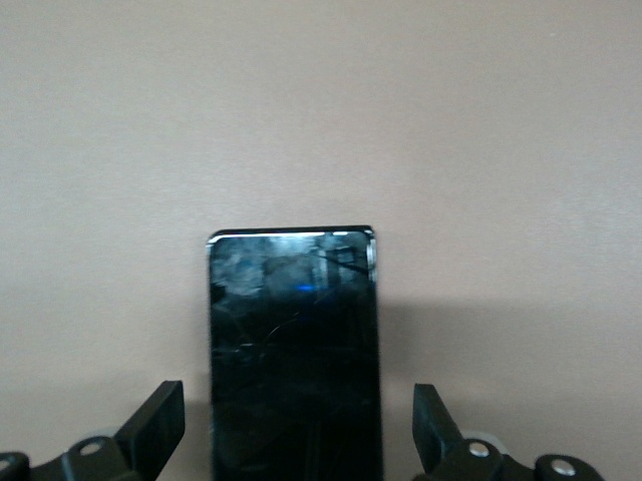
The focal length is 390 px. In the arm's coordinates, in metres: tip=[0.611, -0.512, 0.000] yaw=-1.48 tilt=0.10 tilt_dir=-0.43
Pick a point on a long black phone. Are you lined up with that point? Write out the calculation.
Long black phone: pixel (294, 331)
Spot straight below the gripper: (299, 391)
Gap right in the image ≈ -0.001 m
Gap up in the image ≈ 0.028 m
Image right, in the arm's axes = (cos(yaw), sin(yaw)) = (cos(-1.48), sin(-1.48)) = (0.091, -0.996)
Image up, in the arm's axes = (-sin(yaw), cos(yaw)) = (0.996, 0.091)
Move = gap right × image right + gap up × image up = -0.001 × (0.091, -0.996) + 0.028 × (0.996, 0.091) = (0.028, 0.004) m
Target = tip + move = (0.611, -0.512) + (0.028, 0.004) = (0.639, -0.508) m
Length of the move = √(0.028² + 0.004²) = 0.028 m
Lined up (within 0.02 m)? 0.028 ≥ 0.02, so no
